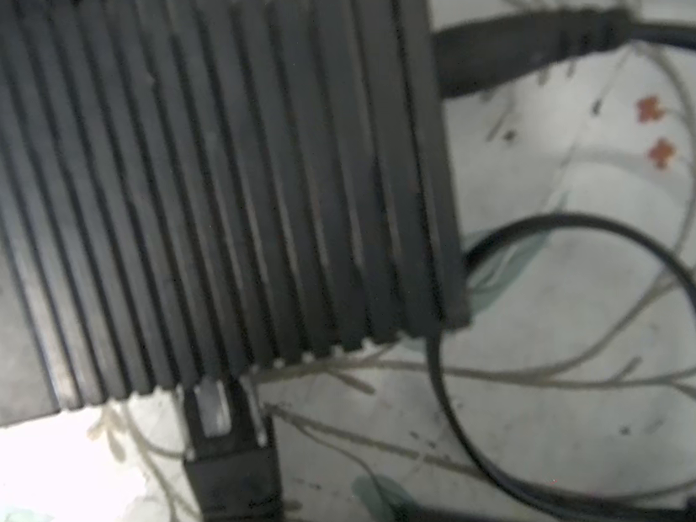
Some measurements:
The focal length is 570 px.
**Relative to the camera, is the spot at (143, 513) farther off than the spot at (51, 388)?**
Yes

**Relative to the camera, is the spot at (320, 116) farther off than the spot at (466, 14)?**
No

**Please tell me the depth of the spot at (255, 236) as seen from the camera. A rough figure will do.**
Approx. 6cm

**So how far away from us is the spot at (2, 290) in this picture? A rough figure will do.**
Approx. 6cm

